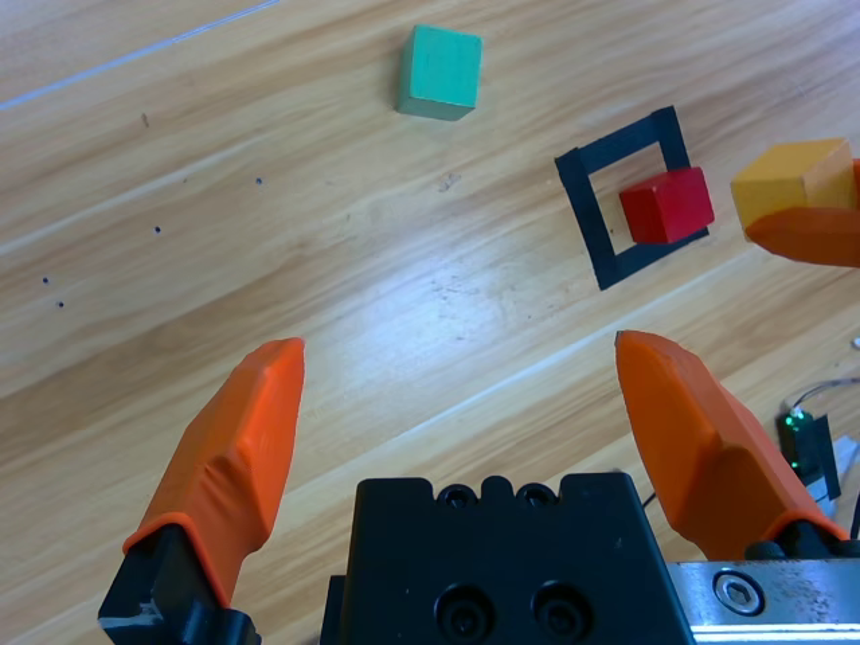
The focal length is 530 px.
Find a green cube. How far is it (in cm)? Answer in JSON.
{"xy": [442, 74], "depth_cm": 30.3}
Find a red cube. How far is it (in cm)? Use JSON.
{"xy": [665, 204], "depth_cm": 35.0}
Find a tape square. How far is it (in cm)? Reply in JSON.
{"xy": [585, 202], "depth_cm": 38.0}
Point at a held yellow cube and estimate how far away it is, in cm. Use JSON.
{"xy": [792, 183], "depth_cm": 26.1}
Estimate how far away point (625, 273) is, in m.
0.397
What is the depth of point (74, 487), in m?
0.330
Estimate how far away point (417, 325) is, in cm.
36.6
